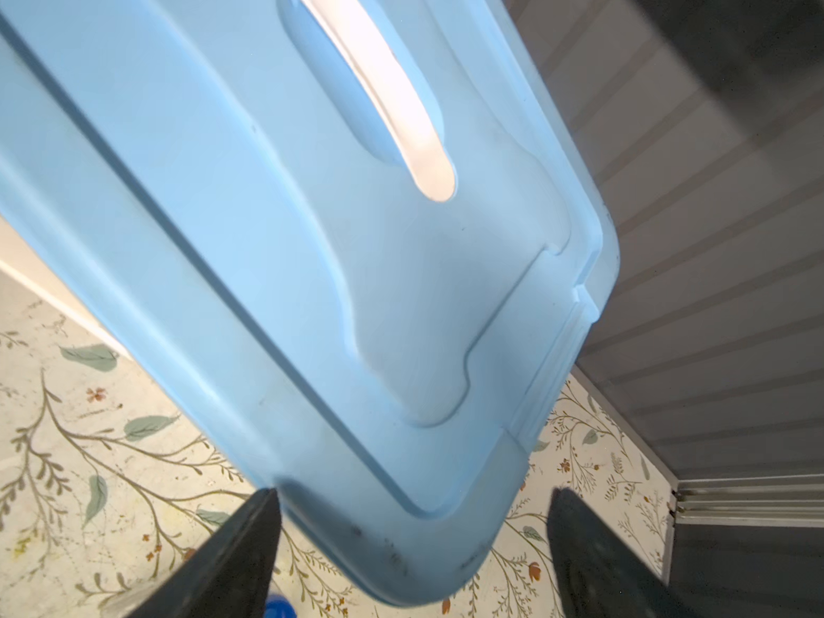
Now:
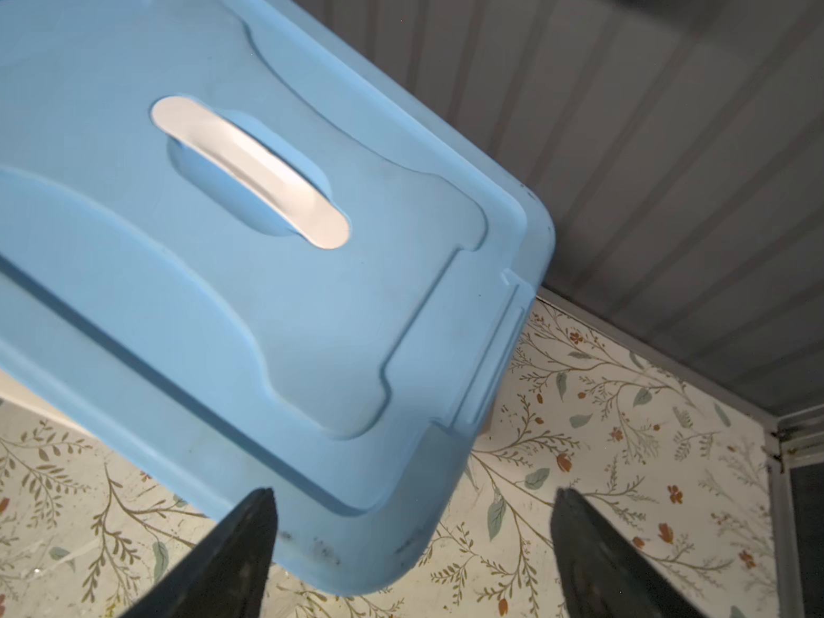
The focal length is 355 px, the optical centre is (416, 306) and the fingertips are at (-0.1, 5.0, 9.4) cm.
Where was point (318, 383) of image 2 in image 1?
[404, 354]
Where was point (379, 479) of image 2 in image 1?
[448, 480]
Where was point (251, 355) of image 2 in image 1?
[338, 301]
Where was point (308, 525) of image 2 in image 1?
[379, 521]
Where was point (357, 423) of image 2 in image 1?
[436, 412]
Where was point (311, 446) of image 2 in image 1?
[386, 427]
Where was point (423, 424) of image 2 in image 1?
[497, 429]
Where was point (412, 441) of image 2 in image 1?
[486, 445]
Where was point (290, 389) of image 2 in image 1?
[376, 353]
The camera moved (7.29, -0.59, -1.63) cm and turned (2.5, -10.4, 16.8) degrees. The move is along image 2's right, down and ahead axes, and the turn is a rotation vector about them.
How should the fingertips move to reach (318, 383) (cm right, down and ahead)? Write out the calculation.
Match in image 1: (404, 354)
Lens distortion: small
With the camera's turn undone = (404, 354) rotated by (-2.5, 10.4, -16.8) degrees = (485, 362)
Disparity in x = 485 - 318 = 167 px
Pixels from centre = 485 - 416 = 69 px
Depth = (focal length * move right - pixels from centre * move ahead) / disparity = (355 * 7.29 - 69 * (-1.63)) / 167 = (2587.95 - (-112.47)) / 167 = 2700.42 / 167 = 16.2 cm
Right of the camera ≈ -4.5 cm
Down from the camera ≈ 3.3 cm
Offset = (right, down, depth) - fingertips = (-4.5, 3.3, 16.2) - (-0.1, 5.0, 9.4) = (-4.4, -1.7, 6.8) cm
Between the fingers? no
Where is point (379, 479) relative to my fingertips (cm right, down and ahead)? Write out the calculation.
Match in image 1: (448, 480)
Lens distortion: small
With the camera's turn undone = (448, 480) rotated by (-2.5, 10.4, -16.8) degrees = (571, 481)
Disparity in x = 571 - 379 = 192 px
Pixels from centre = 571 - 416 = 155 px
Depth = (focal length * move right - pixels from centre * move ahead) / disparity = (355 * 7.29 - 155 * (-1.63)) / 192 = (2587.95 - (-252.65)) / 192 = 2840.6 / 192 = 14.8 cm
Right of the camera ≈ -1.6 cm
Down from the camera ≈ 6.7 cm
Offset = (right, down, depth) - fingertips = (-1.6, 6.7, 14.8) - (-0.1, 5.0, 9.4) = (-1.5, 1.7, 5.4) cm
Between the fingers? no
